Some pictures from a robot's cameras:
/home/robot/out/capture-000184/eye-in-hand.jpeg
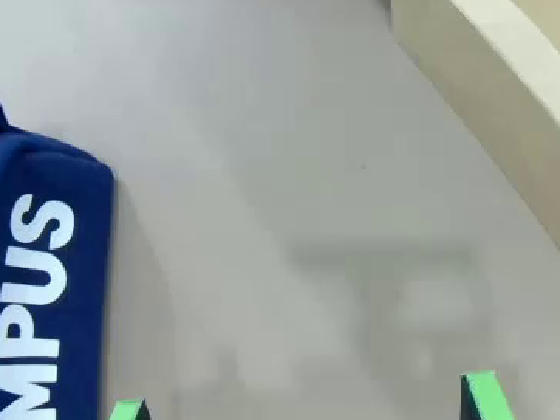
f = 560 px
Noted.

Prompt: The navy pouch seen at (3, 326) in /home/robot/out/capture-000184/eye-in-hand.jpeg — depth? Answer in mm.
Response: 204 millimetres

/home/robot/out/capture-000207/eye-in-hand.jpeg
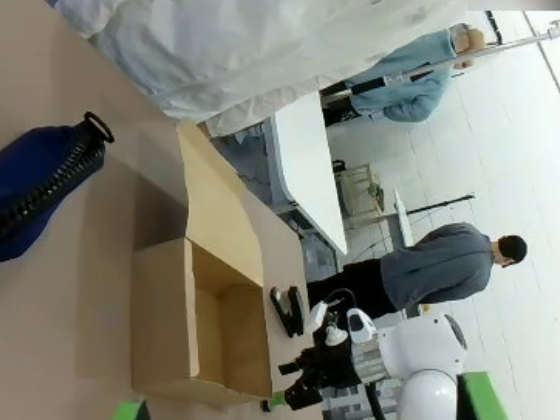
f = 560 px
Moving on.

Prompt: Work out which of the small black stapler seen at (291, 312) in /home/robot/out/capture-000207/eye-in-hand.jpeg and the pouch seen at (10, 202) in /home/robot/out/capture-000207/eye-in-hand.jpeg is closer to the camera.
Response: the pouch

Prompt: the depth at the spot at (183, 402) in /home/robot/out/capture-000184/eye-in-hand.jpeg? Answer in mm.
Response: 246 millimetres

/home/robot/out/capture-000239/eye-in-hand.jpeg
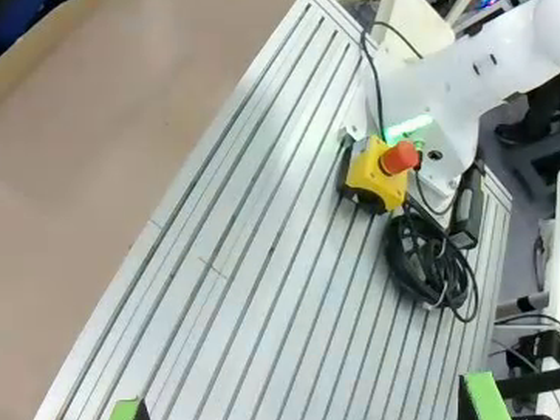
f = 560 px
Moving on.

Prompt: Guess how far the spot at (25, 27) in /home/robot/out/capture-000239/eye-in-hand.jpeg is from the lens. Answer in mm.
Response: 293 millimetres

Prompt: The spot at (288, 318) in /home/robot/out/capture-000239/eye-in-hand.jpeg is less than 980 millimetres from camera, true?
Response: yes

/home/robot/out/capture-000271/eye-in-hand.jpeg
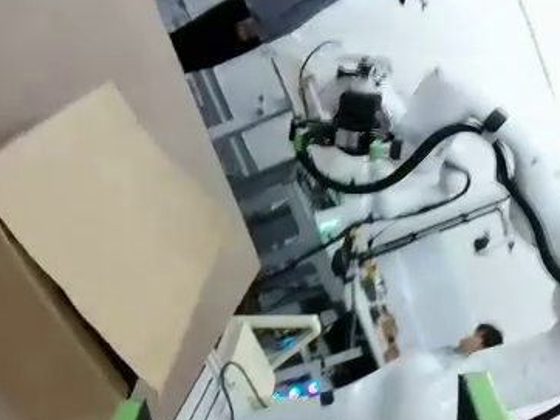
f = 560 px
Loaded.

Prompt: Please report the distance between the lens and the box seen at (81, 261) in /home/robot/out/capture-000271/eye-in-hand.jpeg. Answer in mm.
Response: 356 millimetres

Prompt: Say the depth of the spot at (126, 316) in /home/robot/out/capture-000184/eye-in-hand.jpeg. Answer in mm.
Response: 257 millimetres

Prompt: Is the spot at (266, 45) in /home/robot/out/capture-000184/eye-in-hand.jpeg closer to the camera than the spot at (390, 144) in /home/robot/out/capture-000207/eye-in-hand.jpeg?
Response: yes

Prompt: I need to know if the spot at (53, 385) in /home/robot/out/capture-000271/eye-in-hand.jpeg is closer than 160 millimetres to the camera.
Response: no

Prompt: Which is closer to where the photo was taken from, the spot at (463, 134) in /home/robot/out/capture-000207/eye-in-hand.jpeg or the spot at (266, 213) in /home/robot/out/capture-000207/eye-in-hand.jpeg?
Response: the spot at (266, 213) in /home/robot/out/capture-000207/eye-in-hand.jpeg

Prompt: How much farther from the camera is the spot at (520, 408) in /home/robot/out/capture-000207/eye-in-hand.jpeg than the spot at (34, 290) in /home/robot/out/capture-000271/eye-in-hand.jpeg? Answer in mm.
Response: 3448 millimetres

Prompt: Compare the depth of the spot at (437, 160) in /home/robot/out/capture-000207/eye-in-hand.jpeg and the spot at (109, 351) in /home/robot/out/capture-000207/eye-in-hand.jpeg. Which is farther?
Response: the spot at (437, 160) in /home/robot/out/capture-000207/eye-in-hand.jpeg

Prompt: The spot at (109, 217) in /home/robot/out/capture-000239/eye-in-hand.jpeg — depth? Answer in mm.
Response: 384 millimetres

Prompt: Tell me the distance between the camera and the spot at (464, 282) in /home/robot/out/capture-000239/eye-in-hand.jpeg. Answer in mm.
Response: 816 millimetres

